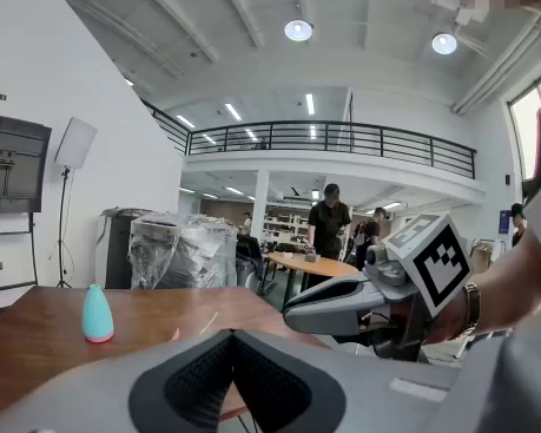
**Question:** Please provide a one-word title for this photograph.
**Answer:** Workshop

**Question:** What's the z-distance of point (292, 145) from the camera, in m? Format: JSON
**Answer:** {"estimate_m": 4.43}

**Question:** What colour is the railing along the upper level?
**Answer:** The railing along the upper level is black.

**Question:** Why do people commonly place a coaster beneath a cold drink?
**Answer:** To protect the surface from moisture.

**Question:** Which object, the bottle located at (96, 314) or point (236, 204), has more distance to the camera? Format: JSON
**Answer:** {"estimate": "point (236, 204)"}

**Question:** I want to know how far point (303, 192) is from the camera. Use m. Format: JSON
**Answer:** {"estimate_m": 5.06}

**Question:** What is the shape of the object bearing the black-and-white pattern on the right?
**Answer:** The object bearing the black-and-white pattern is shaped like a cube.

